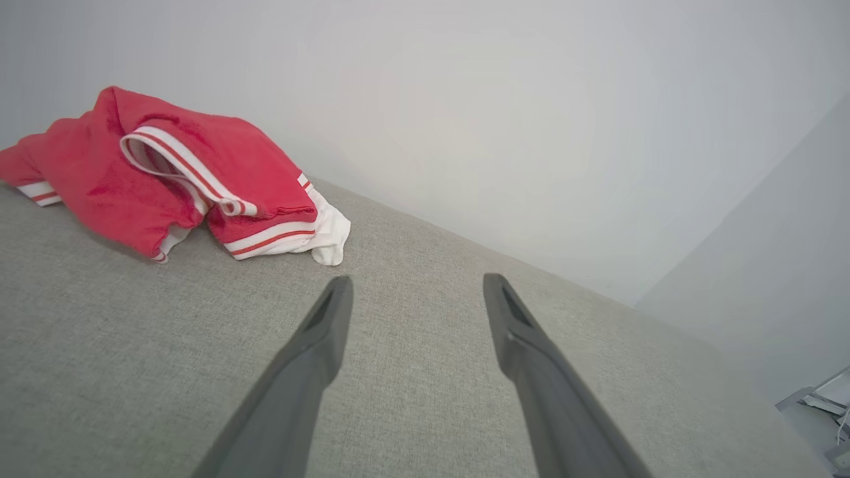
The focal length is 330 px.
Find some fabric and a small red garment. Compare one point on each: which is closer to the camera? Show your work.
Fabric: at (140, 344), depth ≈ 18.4 cm
Small red garment: at (149, 163), depth ≈ 21.8 cm
Compare the depths: 18.4 < 21.8
Closer: fabric
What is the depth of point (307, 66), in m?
0.489
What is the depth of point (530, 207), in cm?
63.6
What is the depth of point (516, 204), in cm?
63.1
